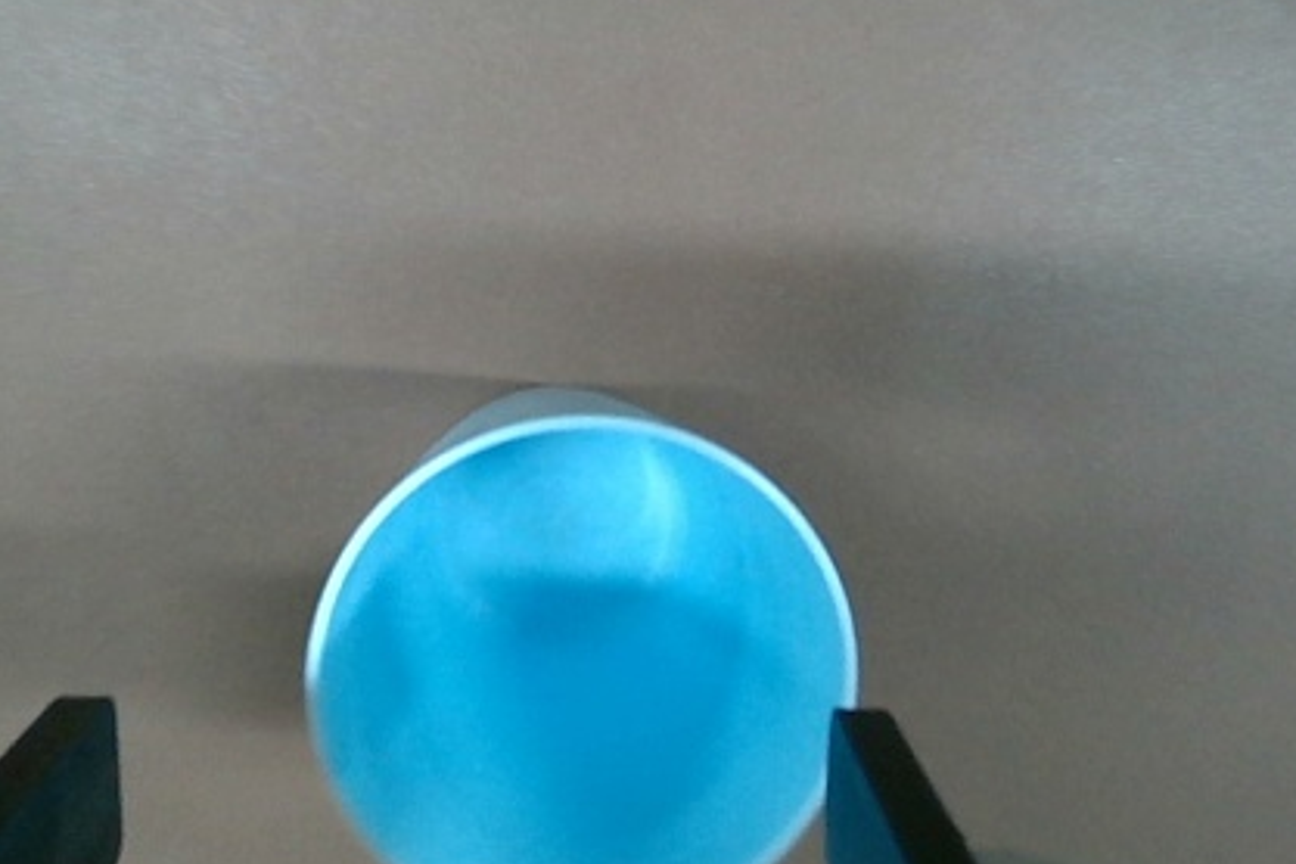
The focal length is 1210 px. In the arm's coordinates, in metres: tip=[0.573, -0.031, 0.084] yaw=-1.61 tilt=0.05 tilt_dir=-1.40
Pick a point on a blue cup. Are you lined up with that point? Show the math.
Blue cup: pixel (585, 648)
Where the gripper would land: (479, 588)
Offset right in the image ≈ 0.022 m
Offset up in the image ≈ -0.013 m
Image right, in the arm's axes = (cos(yaw), sin(yaw)) = (cos(-1.61), sin(-1.61)) = (-0.039, -0.999)
Image up, in the arm's axes = (-sin(yaw), cos(yaw)) = (0.999, -0.039)
Move = offset right × image right + offset up × image up = 0.022 × (-0.039, -0.999) + (-0.013) × (0.999, -0.039) = (-0.014, -0.021) m
Target = tip + move = (0.573, -0.031) + (-0.014, -0.021) = (0.559, -0.052) m
Length of the move = √((-0.014)² + (-0.021)²) = 0.025 m
Lined up (within 0.02 m)? 0.025 ≥ 0.02, so no
